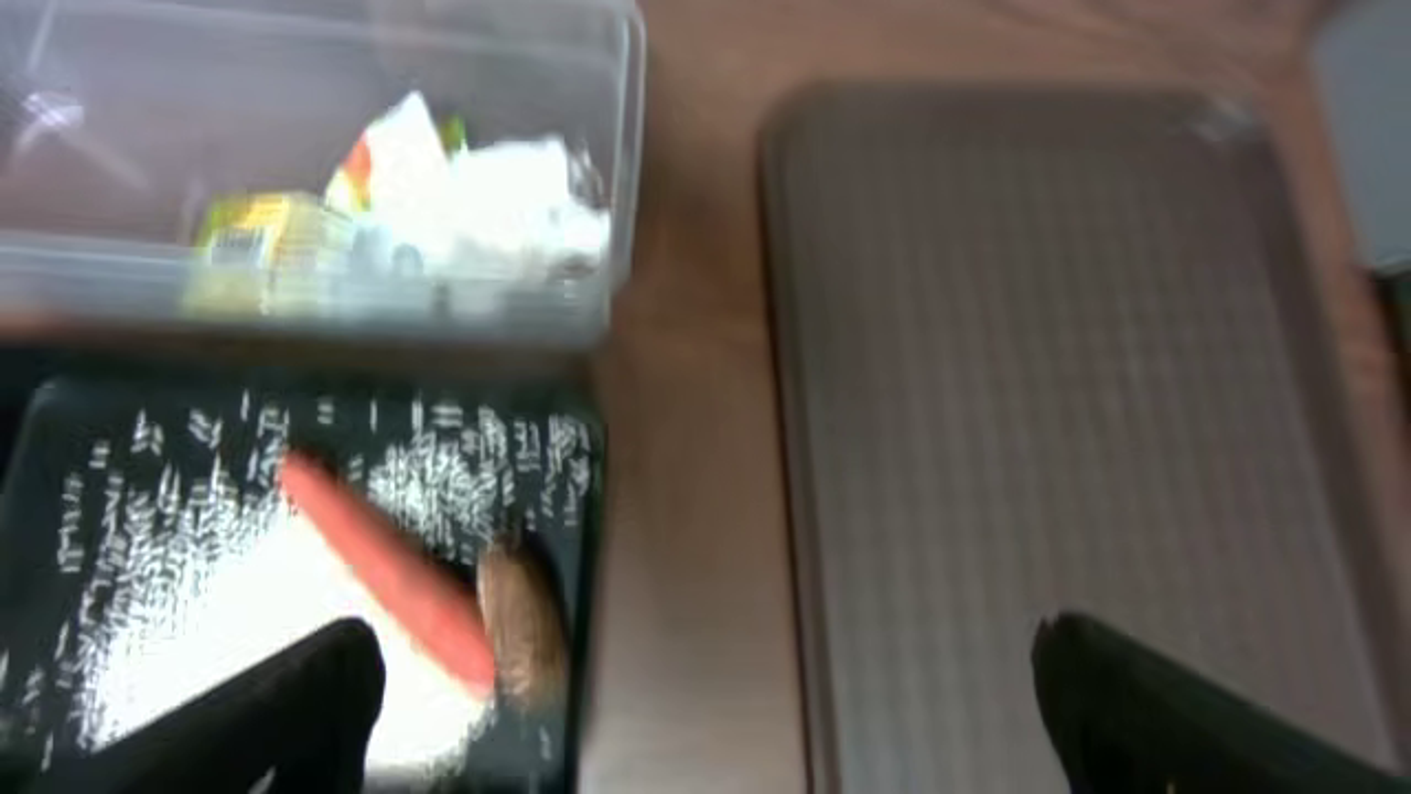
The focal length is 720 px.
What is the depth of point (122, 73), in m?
0.35
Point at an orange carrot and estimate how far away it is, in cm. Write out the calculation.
Pixel: (389, 561)
Edge pixels: (280, 470), (493, 664)
Size in the image = sqrt((493 - 280)^2 + (664 - 470)^2) = 288 px
Real size: about 12.5 cm
Depth = focal length * real size / size in the image = 720 * 12.5 / 288 = 31.2 cm
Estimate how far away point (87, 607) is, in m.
0.30
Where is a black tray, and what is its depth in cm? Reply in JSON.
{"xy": [45, 477], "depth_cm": 31.1}
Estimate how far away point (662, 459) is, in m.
0.34
